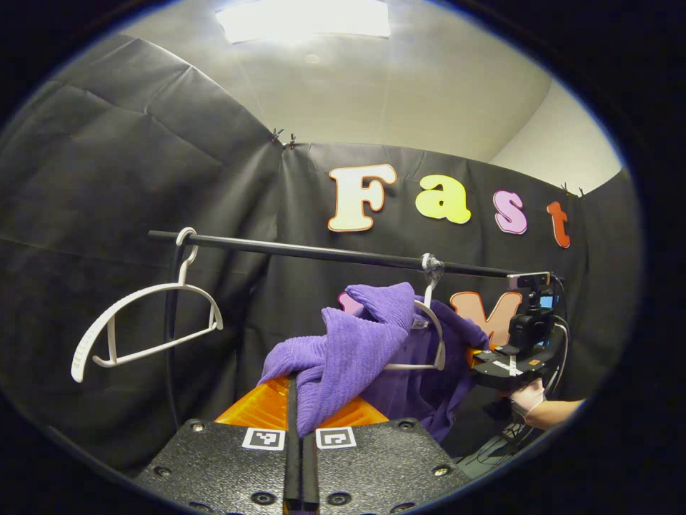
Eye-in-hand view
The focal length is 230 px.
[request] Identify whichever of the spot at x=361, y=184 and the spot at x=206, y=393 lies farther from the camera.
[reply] spot at x=361, y=184
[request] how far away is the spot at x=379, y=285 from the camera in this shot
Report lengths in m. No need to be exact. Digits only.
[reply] 0.76
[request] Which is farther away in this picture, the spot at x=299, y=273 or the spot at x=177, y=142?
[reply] spot at x=299, y=273
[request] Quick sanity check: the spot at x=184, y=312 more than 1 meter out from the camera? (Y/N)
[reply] N
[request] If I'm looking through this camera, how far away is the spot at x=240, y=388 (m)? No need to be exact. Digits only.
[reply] 0.64
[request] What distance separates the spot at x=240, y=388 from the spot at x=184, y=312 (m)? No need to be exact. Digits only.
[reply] 0.45
